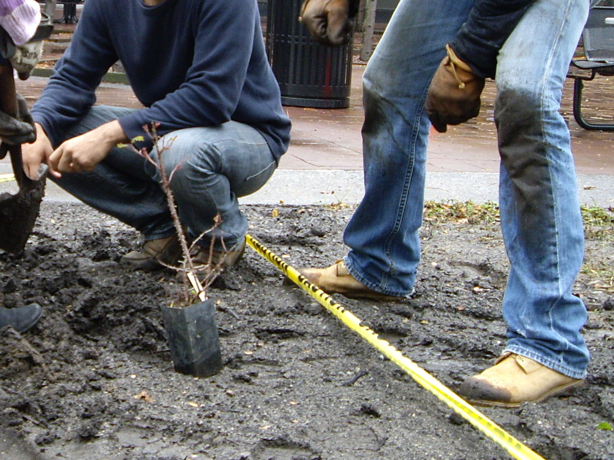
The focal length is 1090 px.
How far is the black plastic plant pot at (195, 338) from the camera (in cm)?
287.5
